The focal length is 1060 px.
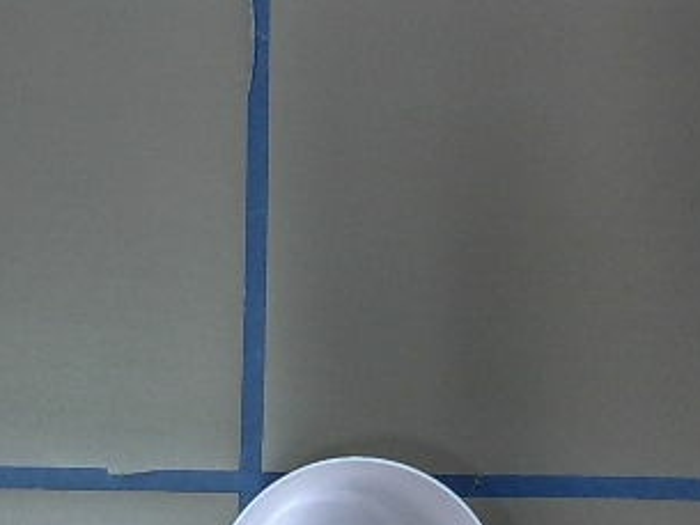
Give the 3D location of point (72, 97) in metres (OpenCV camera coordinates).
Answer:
(-0.126, -0.075, 0.482)

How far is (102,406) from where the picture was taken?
468mm

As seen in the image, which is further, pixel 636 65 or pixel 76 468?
pixel 636 65

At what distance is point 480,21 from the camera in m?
0.494

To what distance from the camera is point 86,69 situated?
483mm

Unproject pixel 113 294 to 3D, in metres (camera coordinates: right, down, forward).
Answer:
(-0.106, 0.014, 0.473)

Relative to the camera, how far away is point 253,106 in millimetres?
485

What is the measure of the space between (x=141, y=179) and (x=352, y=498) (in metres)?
0.171

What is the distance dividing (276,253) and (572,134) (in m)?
0.144

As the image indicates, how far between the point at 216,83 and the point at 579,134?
0.165 metres

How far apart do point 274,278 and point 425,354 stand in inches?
2.99

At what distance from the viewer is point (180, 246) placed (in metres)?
0.477

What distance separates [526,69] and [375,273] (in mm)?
115

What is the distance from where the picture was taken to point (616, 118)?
1.615ft

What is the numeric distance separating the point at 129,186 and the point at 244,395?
0.107 meters

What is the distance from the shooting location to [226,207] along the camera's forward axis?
480 mm

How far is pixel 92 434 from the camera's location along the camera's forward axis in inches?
18.36

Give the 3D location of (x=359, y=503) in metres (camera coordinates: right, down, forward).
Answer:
(0.004, 0.106, 0.463)

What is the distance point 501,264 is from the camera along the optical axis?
0.483 m
